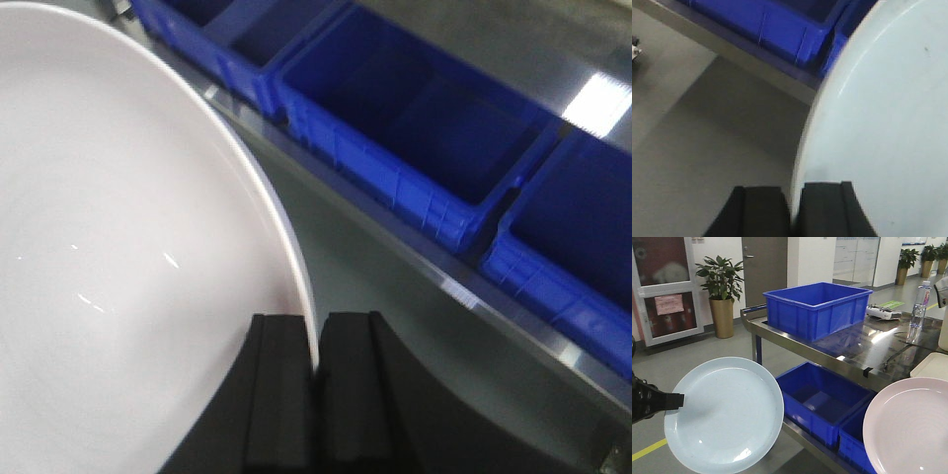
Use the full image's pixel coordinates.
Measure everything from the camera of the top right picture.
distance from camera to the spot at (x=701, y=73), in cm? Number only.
141.1

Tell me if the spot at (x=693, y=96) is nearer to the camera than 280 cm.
yes

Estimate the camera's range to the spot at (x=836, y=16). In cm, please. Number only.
92.0

